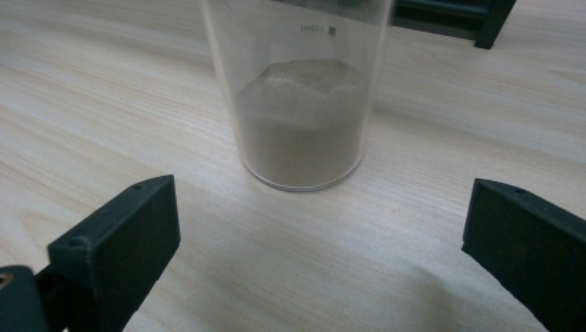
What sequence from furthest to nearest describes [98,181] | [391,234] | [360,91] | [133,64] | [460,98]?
1. [133,64]
2. [460,98]
3. [98,181]
4. [391,234]
5. [360,91]

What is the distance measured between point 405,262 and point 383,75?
160 millimetres

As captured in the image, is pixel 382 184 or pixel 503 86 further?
pixel 503 86

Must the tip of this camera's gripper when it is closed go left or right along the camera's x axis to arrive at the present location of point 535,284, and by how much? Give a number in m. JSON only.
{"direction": "right", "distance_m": 0.054}

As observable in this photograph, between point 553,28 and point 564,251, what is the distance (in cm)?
32.7

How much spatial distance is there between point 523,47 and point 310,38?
0.872 ft

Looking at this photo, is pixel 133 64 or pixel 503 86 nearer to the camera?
pixel 503 86

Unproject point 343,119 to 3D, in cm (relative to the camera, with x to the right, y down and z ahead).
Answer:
(2.4, -2.2, 14.4)

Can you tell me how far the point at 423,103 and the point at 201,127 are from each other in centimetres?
16.8

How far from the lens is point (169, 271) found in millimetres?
154

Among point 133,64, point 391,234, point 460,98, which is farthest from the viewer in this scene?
point 133,64

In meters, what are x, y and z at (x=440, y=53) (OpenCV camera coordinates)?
(0.133, -0.101, 0.269)

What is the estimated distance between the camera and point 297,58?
11.4 centimetres

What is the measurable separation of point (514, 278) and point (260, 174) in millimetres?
131

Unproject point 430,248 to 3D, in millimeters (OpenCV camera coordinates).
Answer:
(72, 43, 157)

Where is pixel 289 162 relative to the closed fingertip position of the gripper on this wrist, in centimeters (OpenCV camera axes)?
(-1.0, -0.8, 5.0)

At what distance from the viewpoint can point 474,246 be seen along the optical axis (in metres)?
0.095

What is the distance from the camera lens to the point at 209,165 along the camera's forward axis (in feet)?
0.649

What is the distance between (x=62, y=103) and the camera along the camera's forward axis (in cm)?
24.6

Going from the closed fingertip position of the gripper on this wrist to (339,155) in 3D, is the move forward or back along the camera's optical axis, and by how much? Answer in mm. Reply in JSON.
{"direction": "forward", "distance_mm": 52}

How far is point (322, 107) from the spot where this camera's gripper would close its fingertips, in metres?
0.039

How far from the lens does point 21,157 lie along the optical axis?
20.9 cm

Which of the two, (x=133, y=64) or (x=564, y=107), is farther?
(x=133, y=64)

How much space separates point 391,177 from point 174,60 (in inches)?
8.69

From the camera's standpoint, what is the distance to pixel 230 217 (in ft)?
0.567

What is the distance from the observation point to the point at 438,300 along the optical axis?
14.0 cm

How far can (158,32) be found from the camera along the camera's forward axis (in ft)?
1.029
